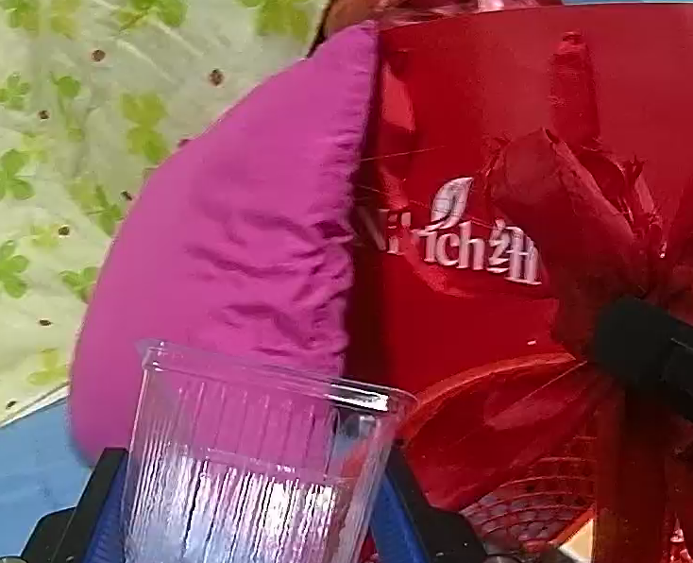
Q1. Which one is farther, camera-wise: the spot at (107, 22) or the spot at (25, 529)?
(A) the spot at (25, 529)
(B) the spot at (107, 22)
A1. B

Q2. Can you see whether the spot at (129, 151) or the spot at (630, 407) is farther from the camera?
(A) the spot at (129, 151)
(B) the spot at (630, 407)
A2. A

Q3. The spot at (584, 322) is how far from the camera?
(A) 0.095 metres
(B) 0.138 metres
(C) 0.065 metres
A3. B

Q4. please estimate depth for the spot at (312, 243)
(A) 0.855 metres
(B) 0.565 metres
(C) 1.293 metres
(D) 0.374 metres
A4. D

